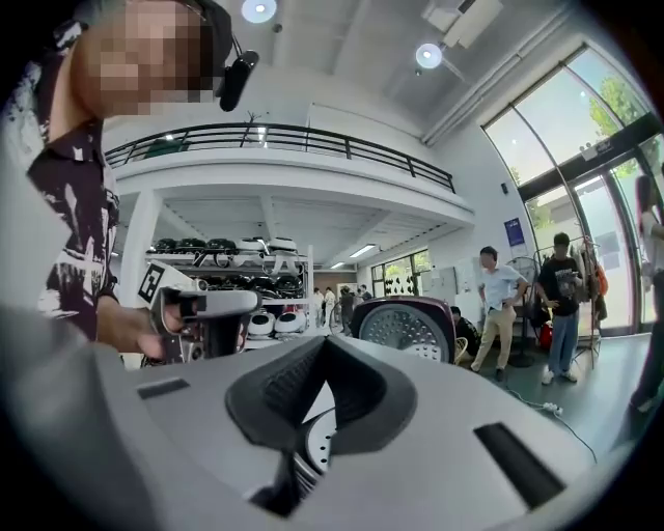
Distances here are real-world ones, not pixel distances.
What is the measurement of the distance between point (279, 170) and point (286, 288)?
1.330m

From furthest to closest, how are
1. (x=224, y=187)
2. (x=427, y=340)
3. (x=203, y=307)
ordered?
(x=224, y=187) > (x=427, y=340) > (x=203, y=307)

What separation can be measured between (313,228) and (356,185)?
1.693m

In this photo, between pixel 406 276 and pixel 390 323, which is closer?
pixel 390 323

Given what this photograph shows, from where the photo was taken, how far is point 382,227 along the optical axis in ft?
11.328

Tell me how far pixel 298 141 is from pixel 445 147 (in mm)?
3643

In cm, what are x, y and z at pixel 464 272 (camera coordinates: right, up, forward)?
(262.8, -22.0, 253.4)

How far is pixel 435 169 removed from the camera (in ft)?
9.070

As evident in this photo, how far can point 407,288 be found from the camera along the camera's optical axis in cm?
482.0

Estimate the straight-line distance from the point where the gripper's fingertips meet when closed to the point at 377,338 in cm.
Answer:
34.3

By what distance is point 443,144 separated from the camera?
294.1 cm

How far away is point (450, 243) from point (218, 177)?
14.412 feet

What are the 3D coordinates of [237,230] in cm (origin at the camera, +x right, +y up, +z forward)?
(-212.1, 69.0, 322.5)

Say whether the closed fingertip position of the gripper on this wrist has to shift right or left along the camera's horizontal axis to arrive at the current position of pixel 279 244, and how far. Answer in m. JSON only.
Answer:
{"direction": "left", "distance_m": 0.501}

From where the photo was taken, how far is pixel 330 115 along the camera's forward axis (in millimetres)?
2513

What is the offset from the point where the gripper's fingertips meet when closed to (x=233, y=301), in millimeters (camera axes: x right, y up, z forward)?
(-108, 5, 60)

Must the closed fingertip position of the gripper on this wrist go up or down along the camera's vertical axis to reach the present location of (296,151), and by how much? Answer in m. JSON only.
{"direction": "up", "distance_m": 1.339}

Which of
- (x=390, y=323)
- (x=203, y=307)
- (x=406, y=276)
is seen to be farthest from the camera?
(x=406, y=276)

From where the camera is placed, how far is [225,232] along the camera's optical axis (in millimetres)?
3294

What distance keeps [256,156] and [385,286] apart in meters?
5.656

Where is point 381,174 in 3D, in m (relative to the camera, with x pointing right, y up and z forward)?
(0.676, 1.154, 1.886)

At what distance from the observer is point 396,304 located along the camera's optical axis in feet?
1.128

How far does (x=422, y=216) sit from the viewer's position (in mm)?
2333

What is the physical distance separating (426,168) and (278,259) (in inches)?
135.73

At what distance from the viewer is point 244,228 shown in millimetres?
3156

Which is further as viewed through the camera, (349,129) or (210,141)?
(349,129)

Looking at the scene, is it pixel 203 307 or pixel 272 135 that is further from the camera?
pixel 272 135
